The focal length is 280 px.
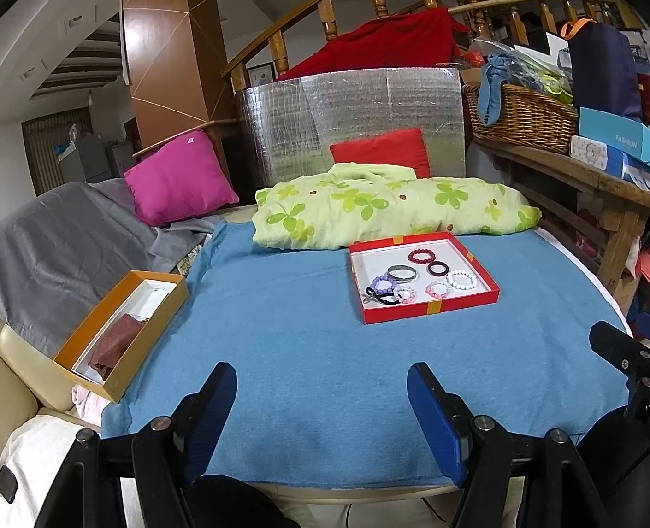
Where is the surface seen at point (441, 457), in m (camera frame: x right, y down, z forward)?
(0.036, 0.058, 0.066)

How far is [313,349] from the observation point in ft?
1.477

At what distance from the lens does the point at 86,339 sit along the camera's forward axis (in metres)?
0.472

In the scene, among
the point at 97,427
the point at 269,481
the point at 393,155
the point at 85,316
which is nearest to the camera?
the point at 269,481

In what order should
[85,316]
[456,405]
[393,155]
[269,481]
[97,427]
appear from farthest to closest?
1. [393,155]
2. [85,316]
3. [97,427]
4. [269,481]
5. [456,405]

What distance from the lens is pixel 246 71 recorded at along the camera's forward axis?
1139 millimetres

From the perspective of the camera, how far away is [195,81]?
91.1 centimetres

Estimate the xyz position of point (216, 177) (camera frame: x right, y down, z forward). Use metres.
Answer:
(-0.401, -0.334, 0.976)

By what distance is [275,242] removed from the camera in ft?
2.472

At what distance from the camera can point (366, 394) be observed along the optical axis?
367mm

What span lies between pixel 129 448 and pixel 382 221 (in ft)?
2.317

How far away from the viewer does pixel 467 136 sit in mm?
1111

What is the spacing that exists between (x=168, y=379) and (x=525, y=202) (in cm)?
108.9

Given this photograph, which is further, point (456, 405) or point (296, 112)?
point (296, 112)

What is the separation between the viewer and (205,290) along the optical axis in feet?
2.249

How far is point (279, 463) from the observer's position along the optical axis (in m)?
0.321

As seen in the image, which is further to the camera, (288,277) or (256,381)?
(288,277)

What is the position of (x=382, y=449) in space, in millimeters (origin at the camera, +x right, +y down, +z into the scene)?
(79, 245, 313)

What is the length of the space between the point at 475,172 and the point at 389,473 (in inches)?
52.68

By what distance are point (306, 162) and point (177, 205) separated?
2.113 ft

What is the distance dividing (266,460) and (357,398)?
0.161m

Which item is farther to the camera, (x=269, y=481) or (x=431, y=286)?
(x=431, y=286)

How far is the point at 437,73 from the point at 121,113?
522.3cm
